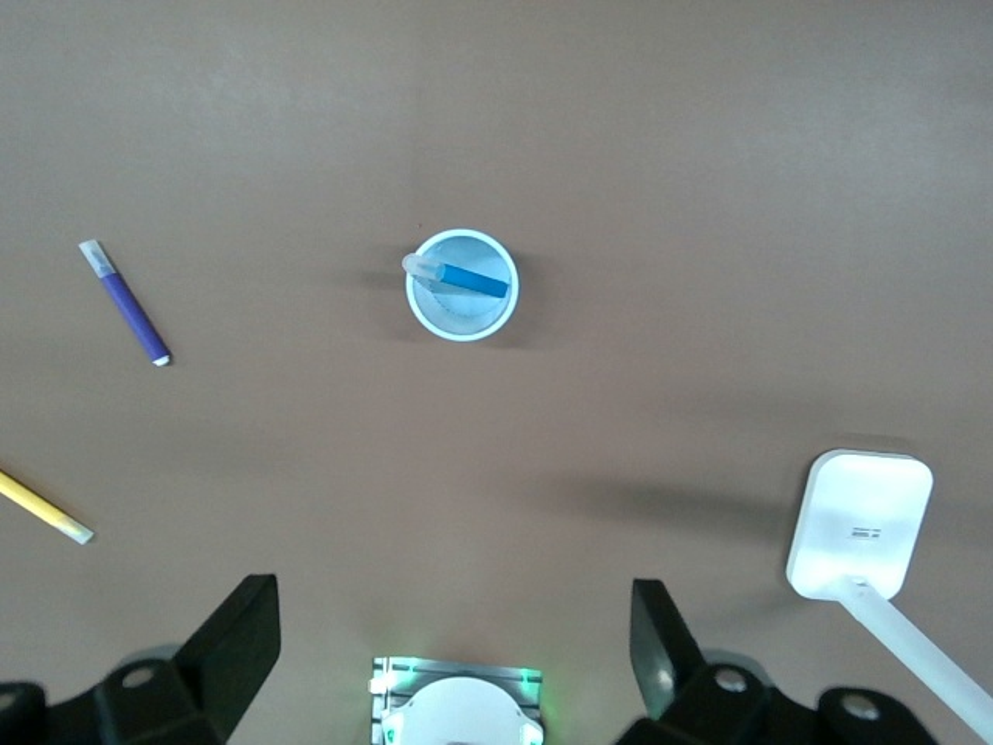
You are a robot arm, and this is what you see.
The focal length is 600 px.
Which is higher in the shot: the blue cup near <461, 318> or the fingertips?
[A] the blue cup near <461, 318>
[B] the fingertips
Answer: A
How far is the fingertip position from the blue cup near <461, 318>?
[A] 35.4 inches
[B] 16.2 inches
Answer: B
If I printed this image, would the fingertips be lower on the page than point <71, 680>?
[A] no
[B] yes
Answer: A
